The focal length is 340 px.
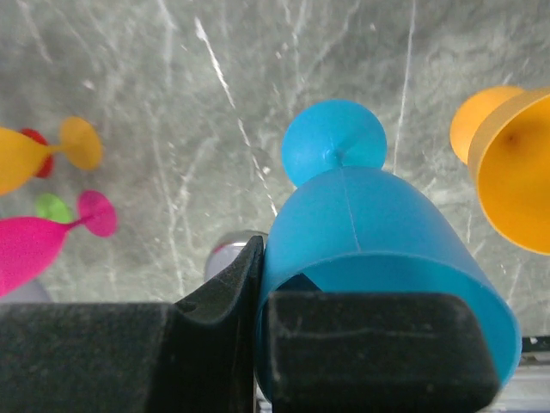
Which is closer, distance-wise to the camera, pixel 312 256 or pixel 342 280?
pixel 312 256

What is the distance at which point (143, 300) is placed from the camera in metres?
0.534

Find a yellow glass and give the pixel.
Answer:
(30, 158)

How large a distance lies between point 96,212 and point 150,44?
10.21 inches

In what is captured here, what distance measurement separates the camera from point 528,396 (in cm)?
37.1

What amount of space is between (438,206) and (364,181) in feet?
0.844

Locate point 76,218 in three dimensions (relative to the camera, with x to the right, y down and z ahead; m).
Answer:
(-0.320, 0.023, 0.522)

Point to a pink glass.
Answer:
(34, 249)

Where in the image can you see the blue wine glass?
[361, 224]

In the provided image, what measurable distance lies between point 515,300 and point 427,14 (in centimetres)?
29.1

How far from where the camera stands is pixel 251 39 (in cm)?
34.2

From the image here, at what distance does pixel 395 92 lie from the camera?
315 millimetres

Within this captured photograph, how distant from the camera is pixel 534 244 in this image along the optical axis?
17.1 centimetres

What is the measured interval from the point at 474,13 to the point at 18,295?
0.790 meters

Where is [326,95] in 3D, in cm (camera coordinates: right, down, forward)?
(4.6, -10.8, 33.7)

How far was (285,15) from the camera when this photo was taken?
32.4cm

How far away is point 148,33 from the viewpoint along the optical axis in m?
0.378

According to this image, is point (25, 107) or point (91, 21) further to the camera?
point (25, 107)

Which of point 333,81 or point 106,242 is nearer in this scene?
point 333,81

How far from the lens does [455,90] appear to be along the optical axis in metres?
0.299
